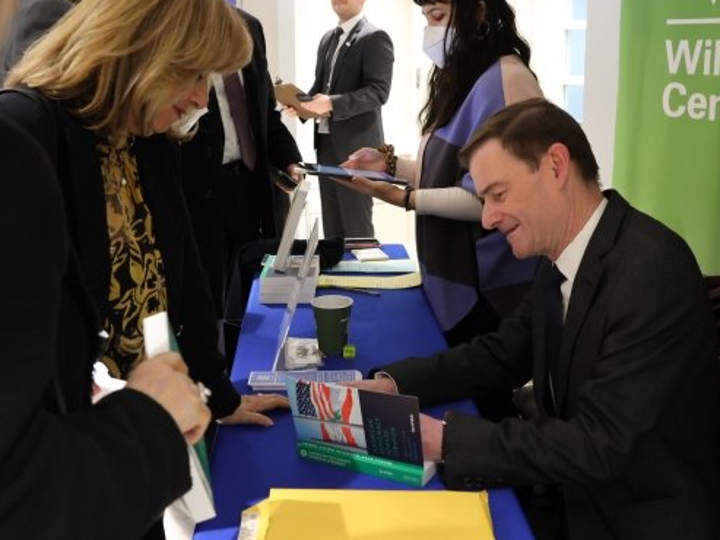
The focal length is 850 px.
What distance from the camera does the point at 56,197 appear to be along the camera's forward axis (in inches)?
25.4

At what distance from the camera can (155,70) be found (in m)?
1.32

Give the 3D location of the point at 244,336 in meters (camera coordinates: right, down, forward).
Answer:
(-0.29, 0.17, 2.10)

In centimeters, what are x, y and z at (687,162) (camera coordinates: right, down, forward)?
(93, -31, 245)

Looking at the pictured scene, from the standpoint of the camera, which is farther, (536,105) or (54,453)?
(536,105)

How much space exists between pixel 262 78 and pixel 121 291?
2018mm

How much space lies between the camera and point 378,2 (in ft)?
25.6

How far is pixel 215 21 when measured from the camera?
1384 millimetres

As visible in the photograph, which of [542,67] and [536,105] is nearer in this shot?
[536,105]

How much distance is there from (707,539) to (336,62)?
4310mm

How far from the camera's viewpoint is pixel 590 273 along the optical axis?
144 centimetres

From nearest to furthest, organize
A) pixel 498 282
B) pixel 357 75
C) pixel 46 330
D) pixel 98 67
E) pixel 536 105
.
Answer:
pixel 46 330, pixel 98 67, pixel 536 105, pixel 498 282, pixel 357 75

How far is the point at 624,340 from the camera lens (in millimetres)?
1368

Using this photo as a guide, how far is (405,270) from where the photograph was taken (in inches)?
109

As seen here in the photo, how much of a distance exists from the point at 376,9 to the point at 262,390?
6.62 meters

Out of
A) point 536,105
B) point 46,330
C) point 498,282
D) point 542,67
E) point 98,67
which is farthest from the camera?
point 542,67

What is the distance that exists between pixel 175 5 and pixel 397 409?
0.72m

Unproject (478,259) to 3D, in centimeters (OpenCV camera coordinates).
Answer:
(33, -3, 238)

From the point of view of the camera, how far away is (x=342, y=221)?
531 cm

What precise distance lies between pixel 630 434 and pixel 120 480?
0.91 metres

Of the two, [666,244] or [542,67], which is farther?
[542,67]

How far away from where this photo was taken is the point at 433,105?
2598 millimetres

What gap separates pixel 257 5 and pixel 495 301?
4901 millimetres
